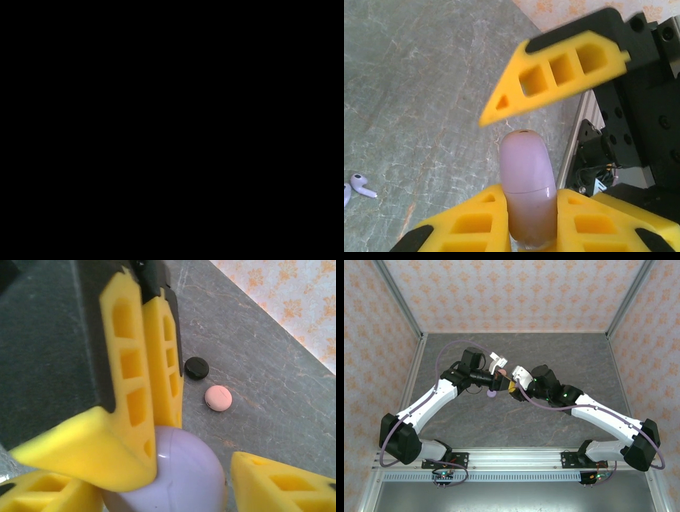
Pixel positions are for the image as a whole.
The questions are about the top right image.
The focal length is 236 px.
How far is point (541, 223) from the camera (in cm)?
8.0
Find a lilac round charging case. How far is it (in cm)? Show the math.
Pixel: (527, 179)
Endpoints: (504, 192), (555, 184)
Apparent size = √((555 − 504)² + (192 − 184)²) = 52 px
Actual size ≈ 1.8 cm
Distance = focal length × actual size / apparent size = 236 × 1.8 / 52 = 8.2 cm
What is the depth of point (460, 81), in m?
0.401
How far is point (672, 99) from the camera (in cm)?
9.8
